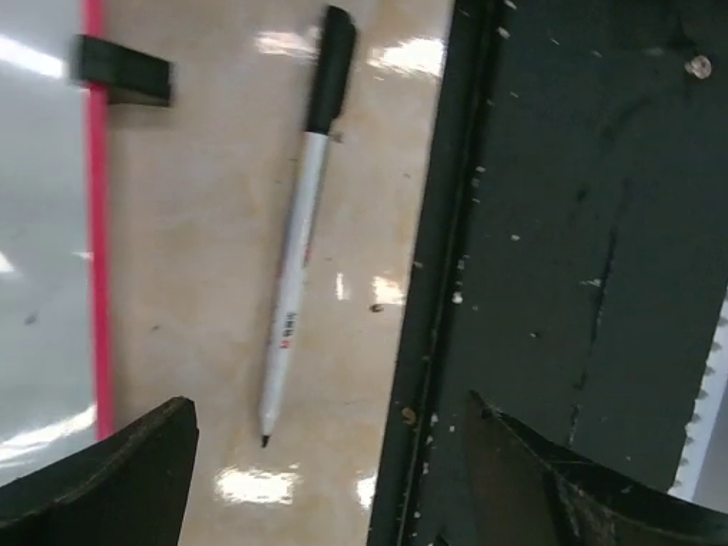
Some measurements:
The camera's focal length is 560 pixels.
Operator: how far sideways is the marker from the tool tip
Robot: Right: 0.004 metres.
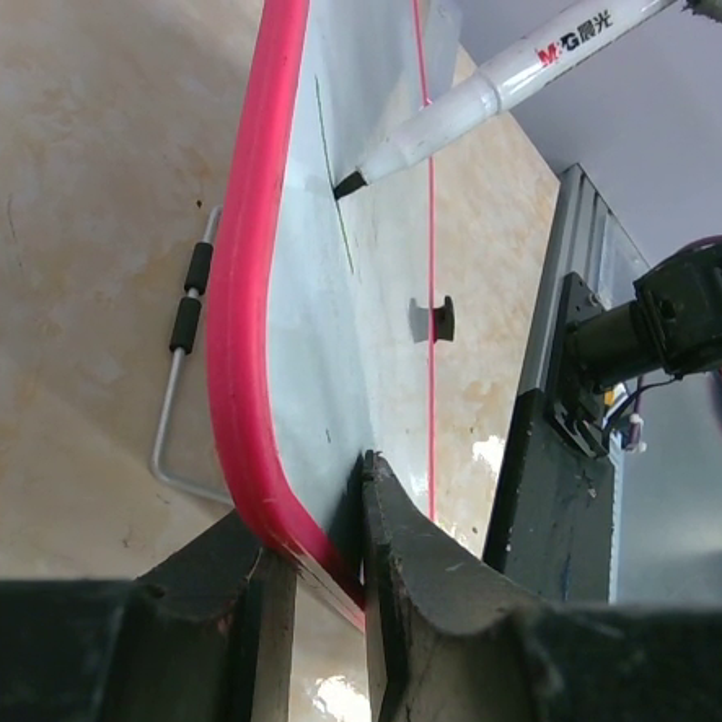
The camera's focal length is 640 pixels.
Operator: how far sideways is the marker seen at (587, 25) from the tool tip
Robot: Right: 0.046 metres.
